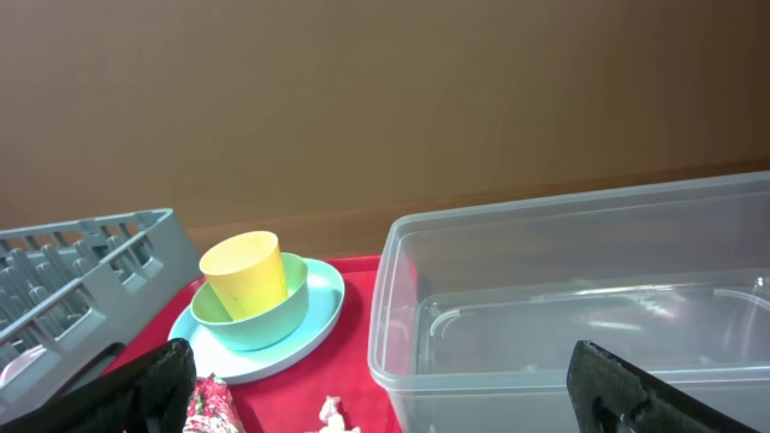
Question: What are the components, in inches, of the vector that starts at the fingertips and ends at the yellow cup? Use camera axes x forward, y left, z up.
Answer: (10.1, 4.9, -0.4)

